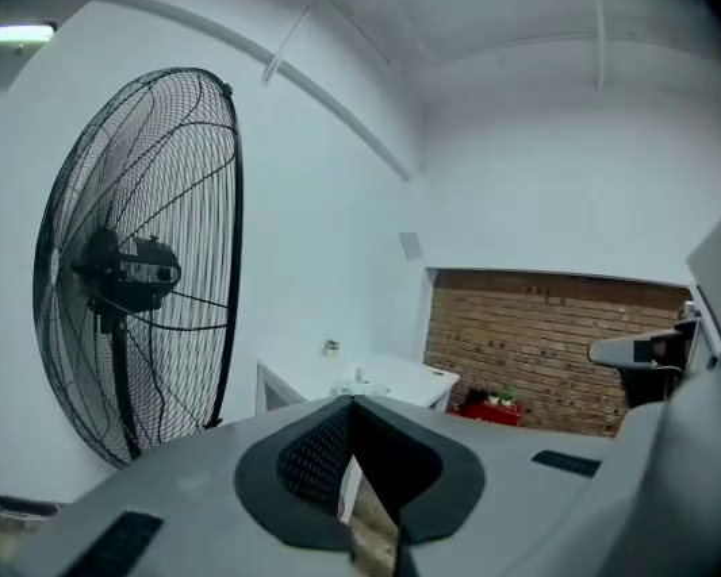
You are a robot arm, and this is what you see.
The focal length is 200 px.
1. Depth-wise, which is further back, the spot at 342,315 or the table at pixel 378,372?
That would be the spot at 342,315.
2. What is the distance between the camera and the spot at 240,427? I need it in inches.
It's about 2.6 in away.
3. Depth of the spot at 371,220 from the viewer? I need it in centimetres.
The depth is 120.7 cm.
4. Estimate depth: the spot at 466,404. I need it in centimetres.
The camera is 111.5 cm from the spot at 466,404.
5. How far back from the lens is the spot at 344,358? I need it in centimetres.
I'd estimate 97.1 cm.
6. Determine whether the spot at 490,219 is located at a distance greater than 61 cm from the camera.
yes
